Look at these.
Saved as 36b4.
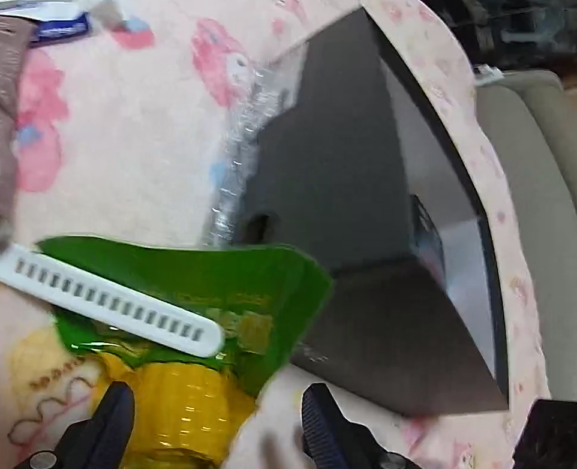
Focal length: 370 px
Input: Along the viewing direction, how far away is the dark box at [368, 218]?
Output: 13.7 centimetres
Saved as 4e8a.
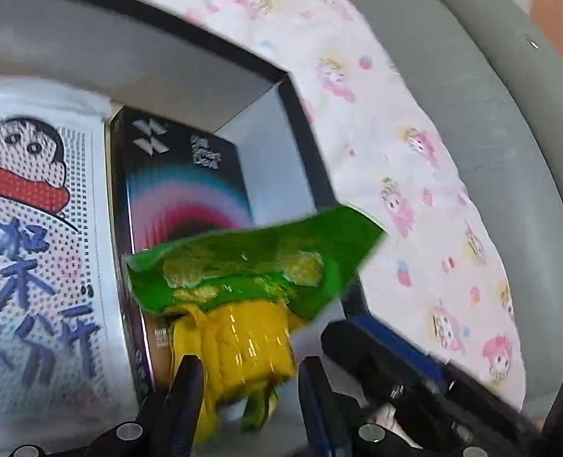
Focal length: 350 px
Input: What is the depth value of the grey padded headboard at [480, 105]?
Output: 69.7 centimetres
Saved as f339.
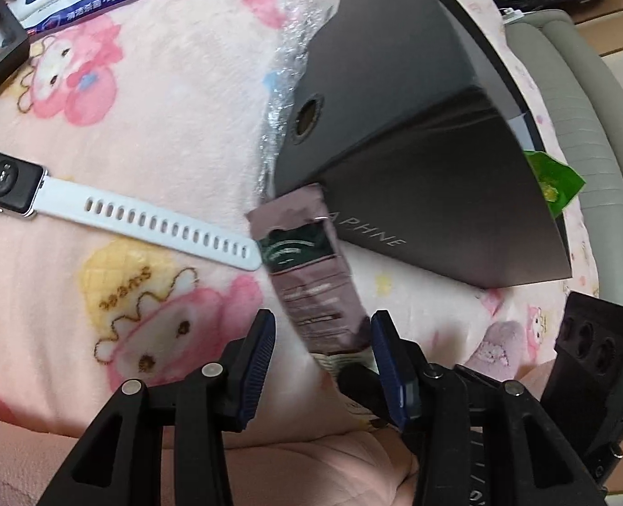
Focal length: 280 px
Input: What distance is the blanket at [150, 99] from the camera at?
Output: 10.2 centimetres
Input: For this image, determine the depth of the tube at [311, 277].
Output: 12.4 centimetres
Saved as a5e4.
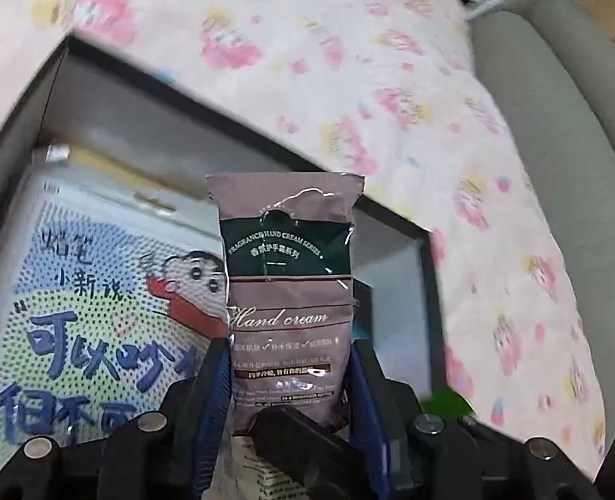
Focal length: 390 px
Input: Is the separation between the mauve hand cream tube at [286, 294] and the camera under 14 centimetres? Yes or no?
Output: yes
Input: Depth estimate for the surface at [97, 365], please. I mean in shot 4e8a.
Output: 14.6 centimetres
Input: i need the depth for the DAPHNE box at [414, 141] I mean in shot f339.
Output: 8.0 centimetres
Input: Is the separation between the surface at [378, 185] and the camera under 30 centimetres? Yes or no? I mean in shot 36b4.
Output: yes
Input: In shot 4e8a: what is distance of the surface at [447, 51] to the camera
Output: 74.8 centimetres
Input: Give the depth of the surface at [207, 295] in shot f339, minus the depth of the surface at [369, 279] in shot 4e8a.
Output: -26.3 centimetres
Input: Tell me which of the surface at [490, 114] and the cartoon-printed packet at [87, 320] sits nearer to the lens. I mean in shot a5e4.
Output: the cartoon-printed packet at [87, 320]
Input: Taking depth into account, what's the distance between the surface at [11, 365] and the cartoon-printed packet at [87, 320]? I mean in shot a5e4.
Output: 4.9 centimetres
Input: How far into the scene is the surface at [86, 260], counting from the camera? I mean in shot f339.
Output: 8.6 centimetres
